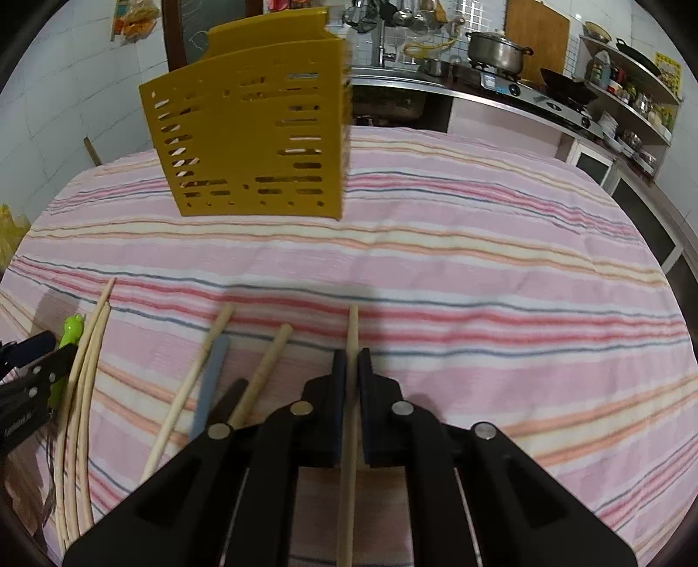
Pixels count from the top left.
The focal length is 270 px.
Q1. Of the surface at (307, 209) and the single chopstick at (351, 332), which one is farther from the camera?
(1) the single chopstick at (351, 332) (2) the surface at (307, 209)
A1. 2

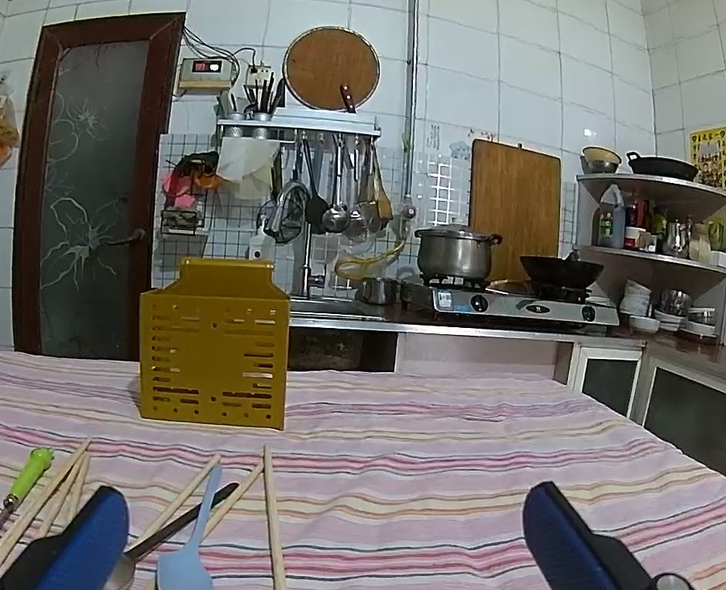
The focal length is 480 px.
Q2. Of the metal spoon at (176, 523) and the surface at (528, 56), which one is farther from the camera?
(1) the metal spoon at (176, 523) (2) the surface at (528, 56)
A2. 2

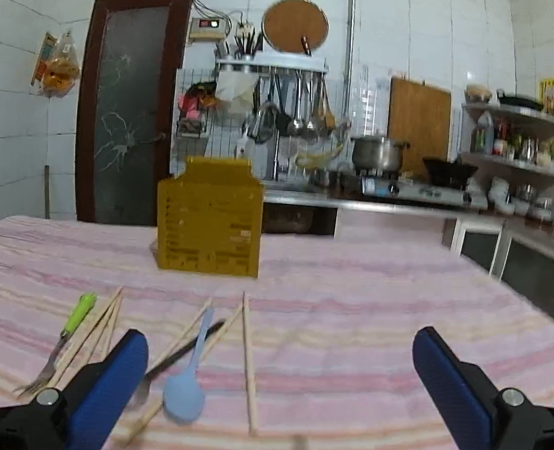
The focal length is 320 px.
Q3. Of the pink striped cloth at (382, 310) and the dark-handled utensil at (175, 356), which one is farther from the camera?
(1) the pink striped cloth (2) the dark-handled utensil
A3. 1

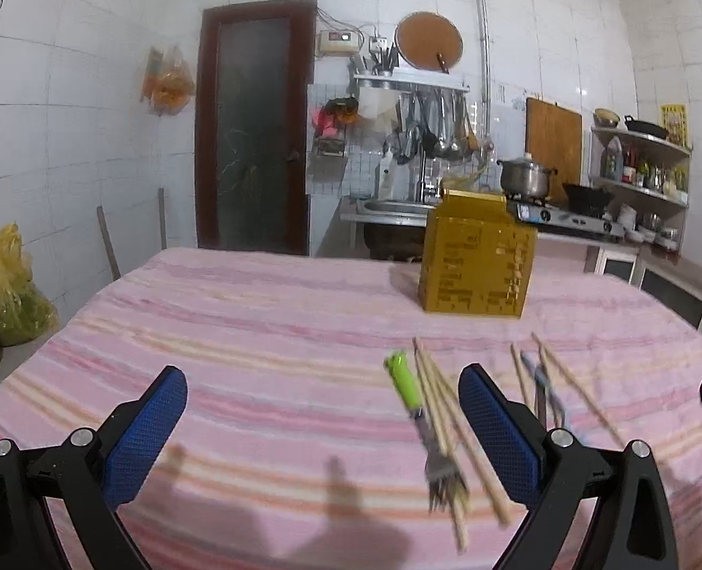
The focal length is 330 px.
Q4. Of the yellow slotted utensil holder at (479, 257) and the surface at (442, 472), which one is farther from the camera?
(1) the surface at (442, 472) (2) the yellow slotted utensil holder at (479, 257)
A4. 2

